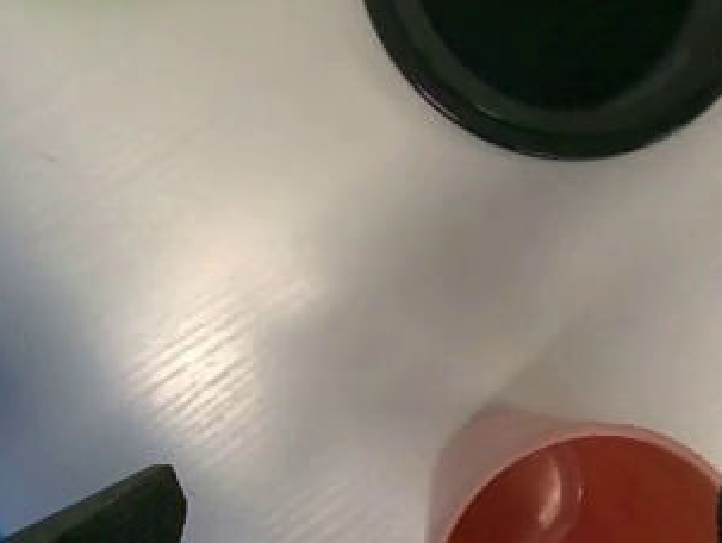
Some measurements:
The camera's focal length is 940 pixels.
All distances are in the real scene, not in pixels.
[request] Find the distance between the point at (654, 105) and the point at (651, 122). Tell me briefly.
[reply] Just about 0.7 centimetres.
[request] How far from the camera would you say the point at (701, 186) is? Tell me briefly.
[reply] About 34.7 centimetres from the camera.
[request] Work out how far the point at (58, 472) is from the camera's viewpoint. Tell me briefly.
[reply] Looks like 34.1 centimetres.
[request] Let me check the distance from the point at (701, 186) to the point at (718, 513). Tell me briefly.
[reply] Close to 23.4 centimetres.
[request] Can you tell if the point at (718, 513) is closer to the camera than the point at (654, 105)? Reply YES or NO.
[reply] YES
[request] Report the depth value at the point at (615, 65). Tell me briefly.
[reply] I'd estimate 33.9 centimetres.
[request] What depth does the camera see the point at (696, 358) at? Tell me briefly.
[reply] Looks like 34.6 centimetres.
